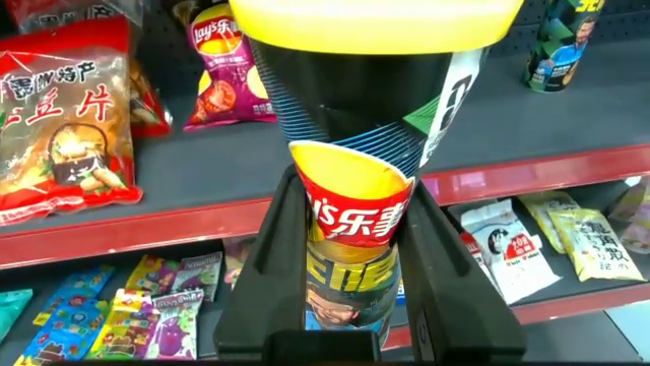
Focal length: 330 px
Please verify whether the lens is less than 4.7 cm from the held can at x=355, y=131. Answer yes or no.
No.
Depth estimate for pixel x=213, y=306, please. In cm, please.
The depth of pixel x=213, y=306 is 72.3 cm.
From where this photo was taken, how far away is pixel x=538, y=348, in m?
Looking through the camera, pixel x=538, y=348 is about 1.014 m away.
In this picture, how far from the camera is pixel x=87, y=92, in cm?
Pixel x=87, y=92 has a depth from the camera of 41.0 cm.
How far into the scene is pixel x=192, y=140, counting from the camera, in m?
In camera coordinates, pixel x=192, y=140 has a depth of 0.480 m.
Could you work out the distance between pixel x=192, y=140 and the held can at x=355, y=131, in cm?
Taking depth into account, pixel x=192, y=140 and the held can at x=355, y=131 are 46.5 cm apart.
